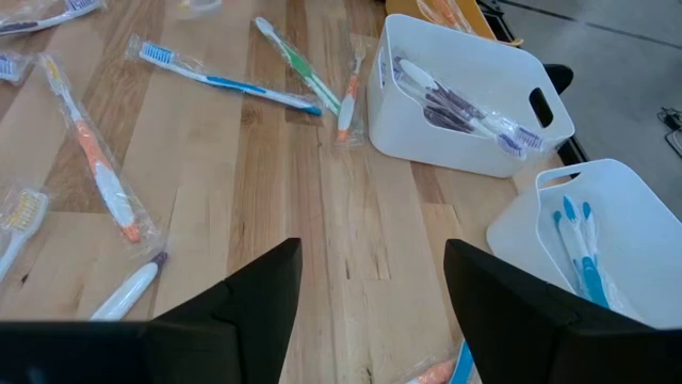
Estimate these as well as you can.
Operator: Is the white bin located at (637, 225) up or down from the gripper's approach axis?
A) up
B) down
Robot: B
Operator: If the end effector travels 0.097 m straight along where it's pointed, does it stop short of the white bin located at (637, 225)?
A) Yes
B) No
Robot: A
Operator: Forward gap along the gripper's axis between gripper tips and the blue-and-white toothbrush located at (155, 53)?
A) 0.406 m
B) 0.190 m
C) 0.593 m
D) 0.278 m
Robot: D
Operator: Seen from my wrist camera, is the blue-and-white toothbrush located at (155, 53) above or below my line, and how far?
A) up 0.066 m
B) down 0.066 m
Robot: A
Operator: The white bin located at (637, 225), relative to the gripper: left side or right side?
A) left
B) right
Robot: B
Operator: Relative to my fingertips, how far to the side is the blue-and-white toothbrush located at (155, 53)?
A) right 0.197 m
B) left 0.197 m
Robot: B
